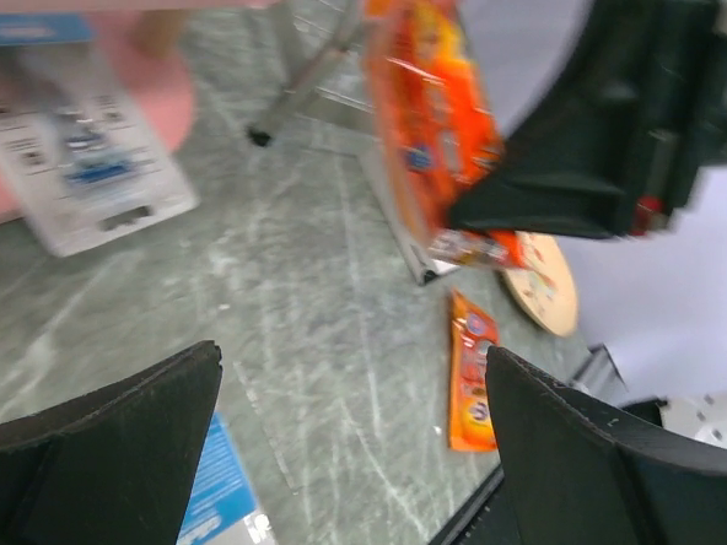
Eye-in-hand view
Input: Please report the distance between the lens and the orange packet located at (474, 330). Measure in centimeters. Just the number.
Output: 54.2
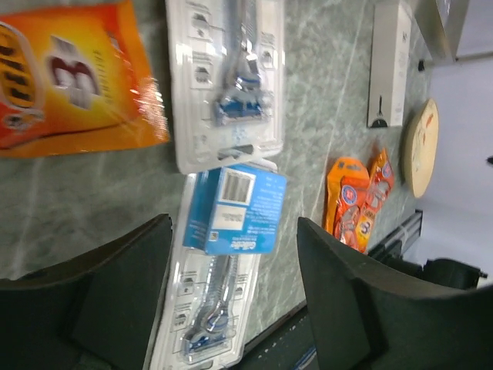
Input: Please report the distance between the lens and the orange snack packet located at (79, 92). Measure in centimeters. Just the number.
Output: 13.0
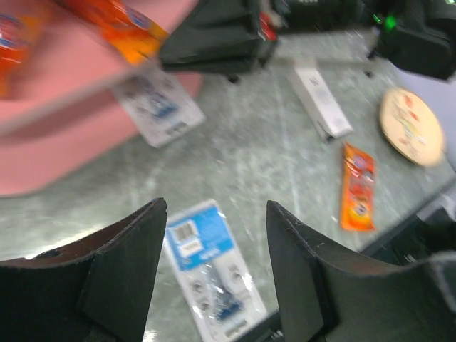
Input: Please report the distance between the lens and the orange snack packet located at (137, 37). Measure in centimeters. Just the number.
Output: 23.7
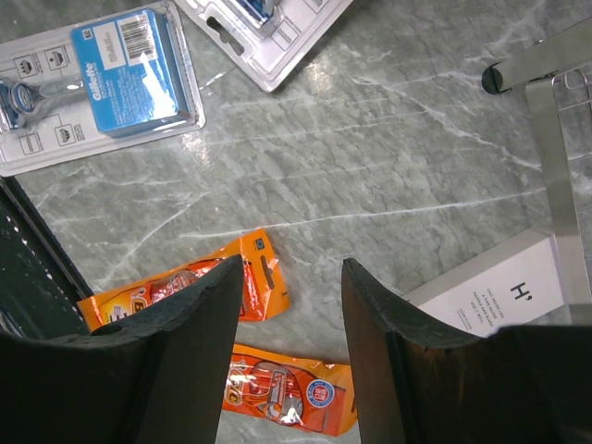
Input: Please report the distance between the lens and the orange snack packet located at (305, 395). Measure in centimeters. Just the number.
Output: 32.3
